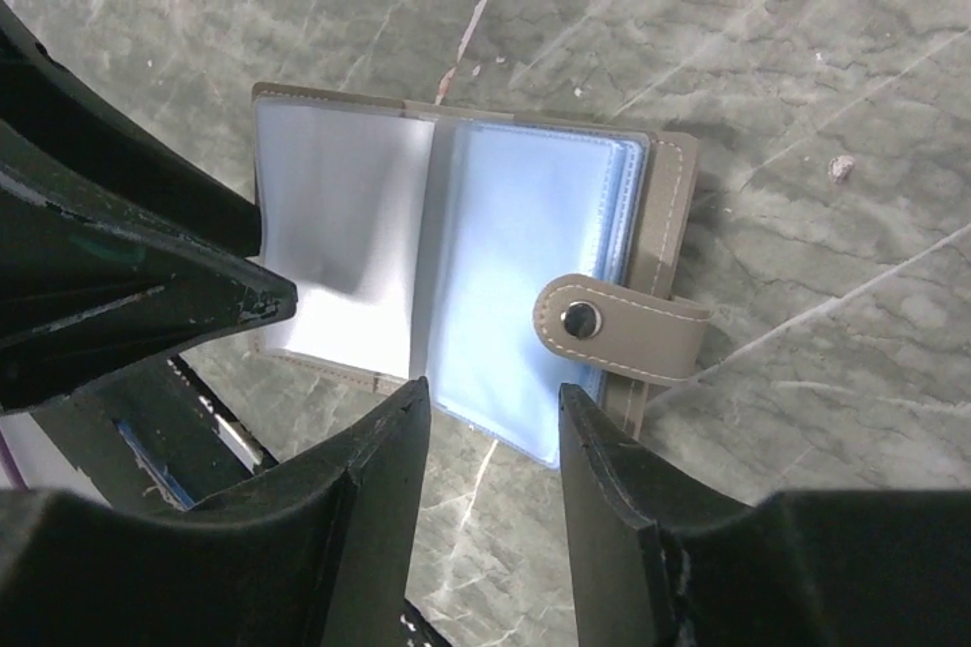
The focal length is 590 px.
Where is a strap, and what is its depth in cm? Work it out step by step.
Pixel: (635, 337)
Edge pixels: (535, 308), (698, 349)
Size in pixels = sqrt((698 - 535)**2 + (349 - 308)**2) = 168 px
Physical size ~ 4.1 cm
Depth = focal length * physical size / size in pixels = 590 * 4.1 / 168 = 14.4 cm
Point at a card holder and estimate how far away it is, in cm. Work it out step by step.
Pixel: (449, 214)
Edge pixels: (455, 414), (491, 113)
Size in pixels = sqrt((491 - 455)**2 + (414 - 113)**2) = 303 px
Physical size ~ 9.9 cm
Depth = focal length * physical size / size in pixels = 590 * 9.9 / 303 = 19.3 cm
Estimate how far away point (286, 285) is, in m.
0.18
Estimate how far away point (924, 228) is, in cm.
14.0
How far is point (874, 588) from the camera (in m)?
0.03
